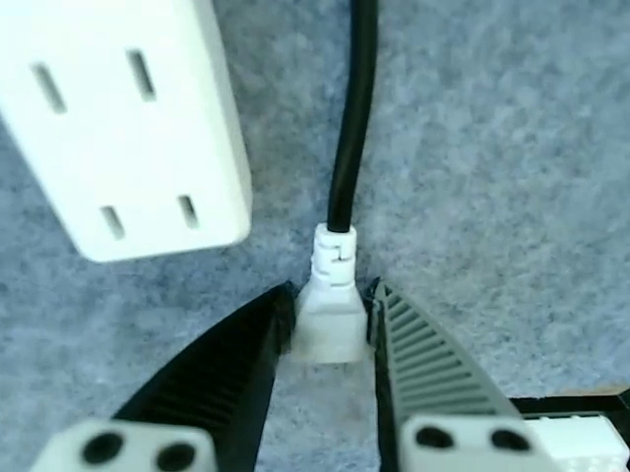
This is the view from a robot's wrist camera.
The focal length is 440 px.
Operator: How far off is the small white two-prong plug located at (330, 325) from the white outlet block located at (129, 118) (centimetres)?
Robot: 7.2 centimetres.
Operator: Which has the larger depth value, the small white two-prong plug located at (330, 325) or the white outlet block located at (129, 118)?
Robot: The small white two-prong plug.
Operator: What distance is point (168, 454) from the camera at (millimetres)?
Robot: 72 millimetres.
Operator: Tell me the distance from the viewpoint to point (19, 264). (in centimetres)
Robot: 9.8 centimetres.
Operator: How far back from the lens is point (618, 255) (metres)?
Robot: 0.125 metres.
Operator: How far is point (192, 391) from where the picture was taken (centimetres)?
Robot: 8.8 centimetres.
